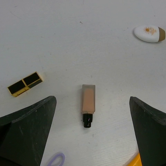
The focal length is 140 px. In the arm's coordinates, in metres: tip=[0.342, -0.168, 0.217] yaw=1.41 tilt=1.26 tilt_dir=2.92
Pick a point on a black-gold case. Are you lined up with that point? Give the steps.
Black-gold case: pixel (25, 84)
Going straight down, the gripper lands at: (80, 119)
Error right in the image ~ -0.134 m
Error up in the image ~ 0.075 m
Image right, in the arm's axes = (cos(yaw), sin(yaw)) = (cos(1.41), sin(1.41)) = (0.160, 0.987)
Image up, in the arm's axes = (-sin(yaw), cos(yaw)) = (-0.987, 0.160)
Move = error right * image right + error up * image up = -0.134 * (0.160, 0.987) + 0.075 * (-0.987, 0.160) = (-0.095, -0.120) m
Goal = tip + move = (0.342, -0.168) + (-0.095, -0.120) = (0.247, -0.288) m
Length of the move = sqrt((-0.095)**2 + (-0.120)**2) = 0.153 m
Lined up (within 0.02 m)? 0.153 >= 0.02, so no
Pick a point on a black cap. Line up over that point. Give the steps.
Black cap: pixel (87, 119)
Going straight down, the gripper lands at: (80, 119)
Error right in the image ~ 0.015 m
Error up in the image ~ -0.003 m
Image right, in the arm's axes = (cos(yaw), sin(yaw)) = (cos(1.41), sin(1.41)) = (0.160, 0.987)
Image up, in the arm's axes = (-sin(yaw), cos(yaw)) = (-0.987, 0.160)
Move = error right * image right + error up * image up = 0.015 * (0.160, 0.987) + (-0.003) * (-0.987, 0.160) = (0.005, 0.014) m
Goal = tip + move = (0.342, -0.168) + (0.005, 0.014) = (0.347, -0.154) m
Length of the move = sqrt(0.005**2 + 0.014**2) = 0.015 m
Already lined up (within 0.02 m)? 0.015 < 0.02, so yes
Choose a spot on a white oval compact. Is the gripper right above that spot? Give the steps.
White oval compact: pixel (150, 33)
Going straight down, the gripper lands at: (80, 119)
Error right in the image ~ 0.199 m
Error up in the image ~ 0.257 m
Image right, in the arm's axes = (cos(yaw), sin(yaw)) = (cos(1.41), sin(1.41)) = (0.160, 0.987)
Image up, in the arm's axes = (-sin(yaw), cos(yaw)) = (-0.987, 0.160)
Move = error right * image right + error up * image up = 0.199 * (0.160, 0.987) + 0.257 * (-0.987, 0.160) = (-0.222, 0.238) m
Goal = tip + move = (0.342, -0.168) + (-0.222, 0.238) = (0.120, 0.070) m
Length of the move = sqrt((-0.222)**2 + 0.238**2) = 0.325 m
Lined up (within 0.02 m)? 0.325 >= 0.02, so no
